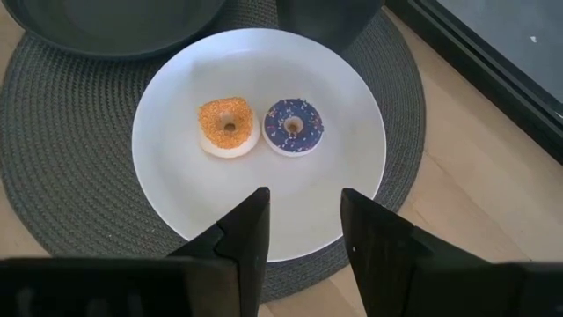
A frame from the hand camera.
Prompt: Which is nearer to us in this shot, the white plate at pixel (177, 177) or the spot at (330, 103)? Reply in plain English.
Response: That would be the white plate at pixel (177, 177).

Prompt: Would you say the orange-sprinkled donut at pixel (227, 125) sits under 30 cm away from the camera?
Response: yes

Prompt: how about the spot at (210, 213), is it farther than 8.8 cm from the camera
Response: yes

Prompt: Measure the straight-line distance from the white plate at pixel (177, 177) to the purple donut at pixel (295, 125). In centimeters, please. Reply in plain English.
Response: About 10.1 cm, straight-line.

